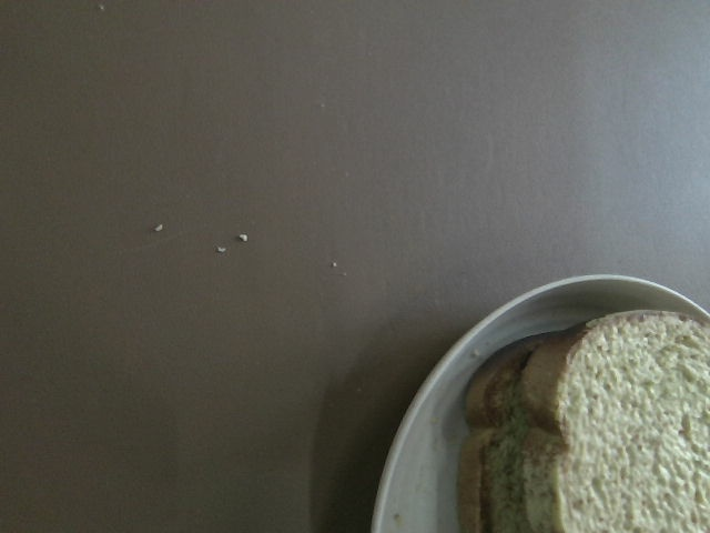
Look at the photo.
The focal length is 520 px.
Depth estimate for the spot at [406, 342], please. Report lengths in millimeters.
The spot at [406, 342] appears at a camera distance of 205mm.
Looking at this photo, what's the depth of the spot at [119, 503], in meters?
The spot at [119, 503] appears at a camera distance of 0.168m.
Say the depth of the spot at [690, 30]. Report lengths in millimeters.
The spot at [690, 30] is at a depth of 275mm.
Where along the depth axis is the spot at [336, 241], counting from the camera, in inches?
The spot at [336, 241] sits 7.9in from the camera.
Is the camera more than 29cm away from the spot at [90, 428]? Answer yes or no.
no
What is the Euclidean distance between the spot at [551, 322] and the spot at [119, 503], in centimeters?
From the spot at [551, 322] to the spot at [119, 503] it is 17.3cm.
